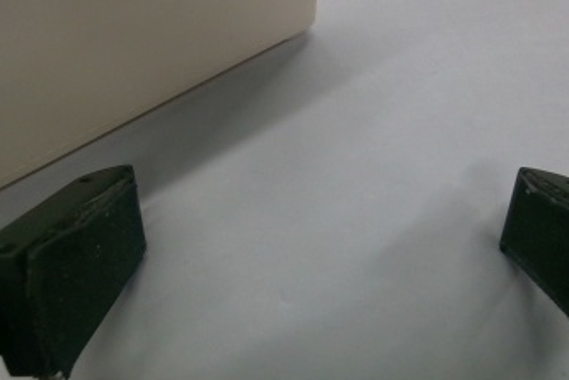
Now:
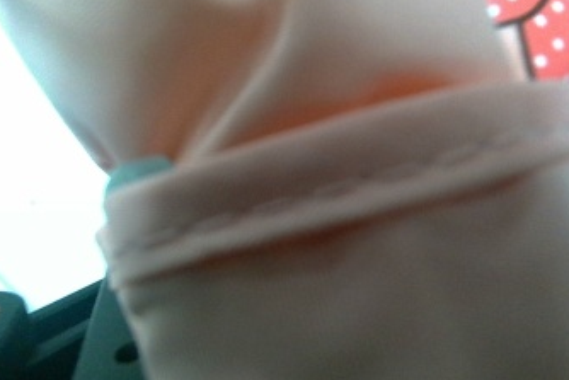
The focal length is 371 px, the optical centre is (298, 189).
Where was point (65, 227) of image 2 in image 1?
out of view
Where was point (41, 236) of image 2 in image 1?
out of view
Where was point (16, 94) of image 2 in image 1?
out of view
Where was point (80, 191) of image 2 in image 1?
out of view
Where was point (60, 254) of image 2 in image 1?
out of view
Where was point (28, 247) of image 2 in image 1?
out of view
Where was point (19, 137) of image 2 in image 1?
out of view
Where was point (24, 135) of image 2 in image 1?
out of view
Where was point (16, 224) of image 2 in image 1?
out of view
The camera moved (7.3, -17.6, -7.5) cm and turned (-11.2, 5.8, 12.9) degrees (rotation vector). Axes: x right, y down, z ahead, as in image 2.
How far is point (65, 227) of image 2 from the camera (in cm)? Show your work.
In image 1: out of view, so can't triangulate
Depth ≈ 20.3 cm
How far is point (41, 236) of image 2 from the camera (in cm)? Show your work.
In image 1: out of view, so can't triangulate
Depth ≈ 20.1 cm
